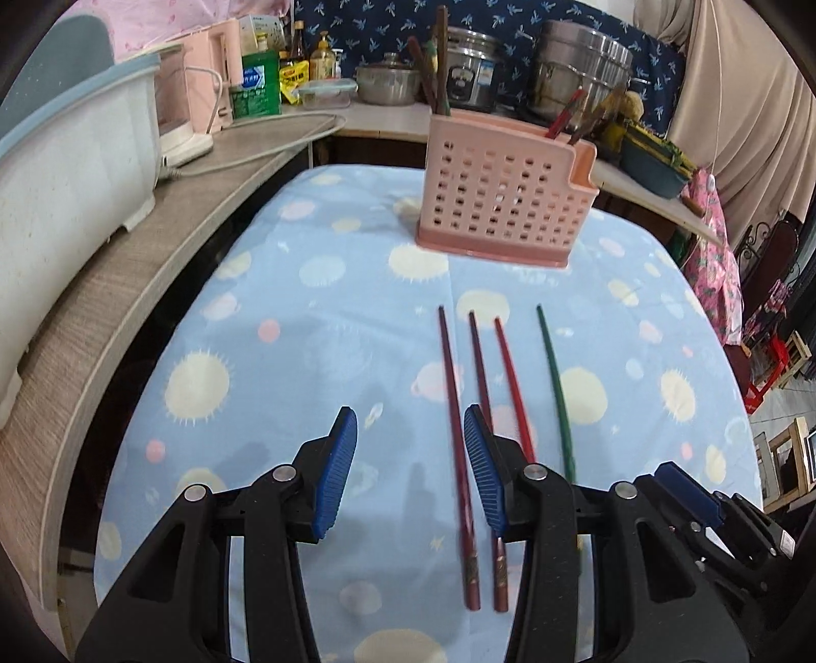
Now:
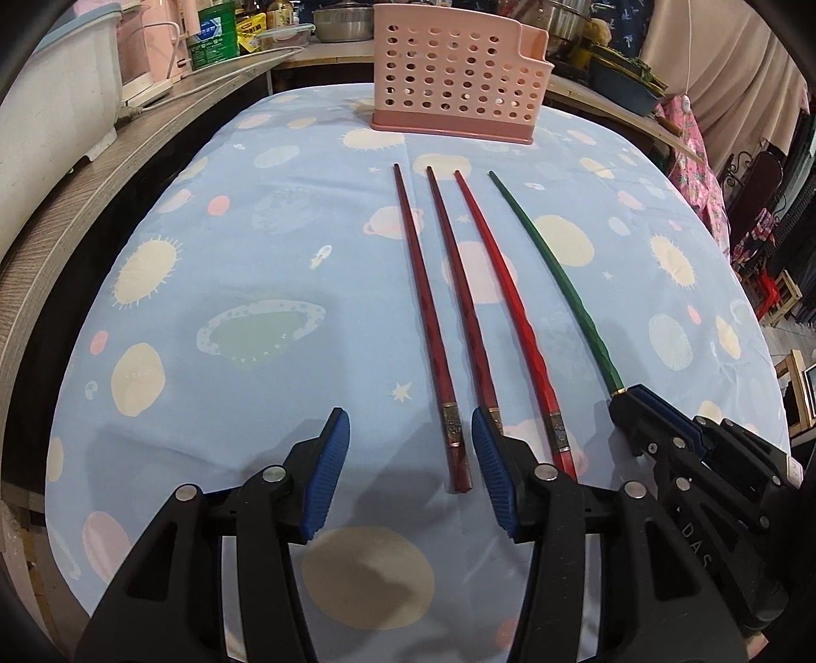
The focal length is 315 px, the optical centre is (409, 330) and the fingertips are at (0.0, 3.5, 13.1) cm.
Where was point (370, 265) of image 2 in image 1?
[416, 430]
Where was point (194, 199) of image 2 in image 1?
[241, 310]
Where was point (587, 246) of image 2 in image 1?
[602, 398]
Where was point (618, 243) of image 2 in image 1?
[630, 388]
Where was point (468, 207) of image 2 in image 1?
[504, 365]
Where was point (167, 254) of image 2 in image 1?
[219, 375]
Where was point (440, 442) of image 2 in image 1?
[461, 579]
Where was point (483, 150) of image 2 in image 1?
[521, 282]
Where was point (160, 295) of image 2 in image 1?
[217, 423]
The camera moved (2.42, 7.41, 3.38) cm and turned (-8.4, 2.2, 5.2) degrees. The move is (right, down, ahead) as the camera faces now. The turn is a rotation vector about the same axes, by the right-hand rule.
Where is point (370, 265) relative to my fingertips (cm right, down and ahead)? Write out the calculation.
Same point in image 1: (416, 430)
Lens distortion: small
With the camera's turn undone = (416, 430) rotated by (8.4, -2.2, -5.2) degrees = (411, 381)
Disparity in y = 381 - 265 = 116 px
Pixels from centre = 381 - 330 = 51 px
Depth = (focal length * move down - pixels from centre * move ahead) / disparity = (315 * 7.41 - 51 * 3.38) / 116 = (2334.15 - 172.38) / 116 = 2161.77 / 116 = 18.6 cm
Right of the camera = (x - centre x) * depth / focal length = (370 - 409) * 18.6 / 315 = -2.3 cm
Down from the camera = (y - centre y) * depth / focal length = (265 - 330) * 18.6 / 315 = -3.8 cm
Offset = (right, down, depth) - fingertips = (-2.3, -3.8, 18.6) - (0.0, 3.5, 13.1) = (-2.3, -7.3, 5.5) cm
Would the fingertips close on that exact spot? no
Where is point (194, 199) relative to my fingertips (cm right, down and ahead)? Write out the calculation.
Same point in image 1: (241, 310)
Lens distortion: too large to triangulate
Estimated depth: about 20.8 cm
Right of the camera: about -18.7 cm
Down from the camera: about -11.4 cm
Offset = (right, down, depth) - fingertips = (-18.7, -11.4, 20.8) - (0.0, 3.5, 13.1) = (-18.7, -14.9, 7.7) cm
Would the fingertips close on that exact spot? no
